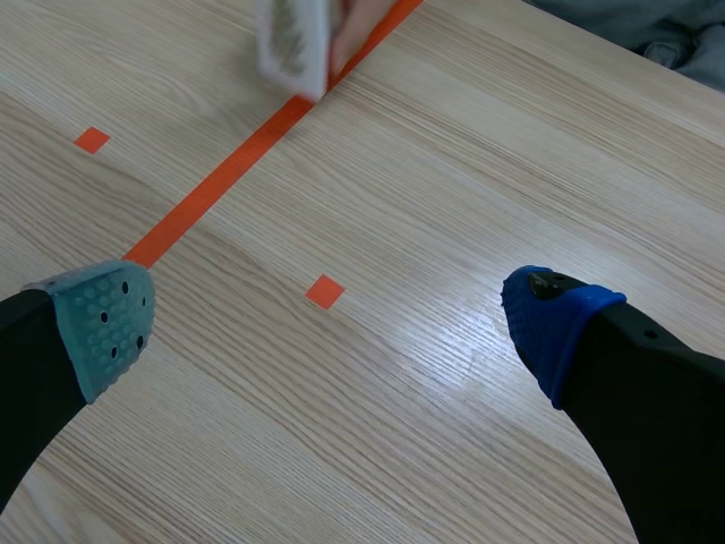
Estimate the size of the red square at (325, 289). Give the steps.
Real size ≈ 2.0 cm
Opposite edges: (316, 304), (332, 280)
Size in pixels = √((332 − 316)² + (304 − 280)²) = 29 px
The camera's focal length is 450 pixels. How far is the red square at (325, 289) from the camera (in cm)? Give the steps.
Depth = focal length × real size ÷ size in pixels = 450 × 2.0 ÷ 29 = 31.0 cm
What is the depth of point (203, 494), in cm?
24.3
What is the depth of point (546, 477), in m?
0.268
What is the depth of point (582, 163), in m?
0.382
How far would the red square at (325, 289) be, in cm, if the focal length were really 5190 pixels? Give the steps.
Depth = focal length × real size ÷ size in pixels = 5190 × 2.0 ÷ 29 = 357.9 cm
